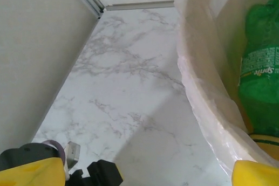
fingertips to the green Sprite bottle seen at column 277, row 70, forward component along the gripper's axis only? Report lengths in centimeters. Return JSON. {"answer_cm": 9.8}
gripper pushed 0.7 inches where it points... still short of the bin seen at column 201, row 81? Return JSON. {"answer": true}
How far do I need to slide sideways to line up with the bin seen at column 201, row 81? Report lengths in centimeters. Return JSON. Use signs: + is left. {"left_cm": -2.9}
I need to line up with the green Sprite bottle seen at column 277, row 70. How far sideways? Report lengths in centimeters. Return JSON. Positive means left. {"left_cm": -10.7}
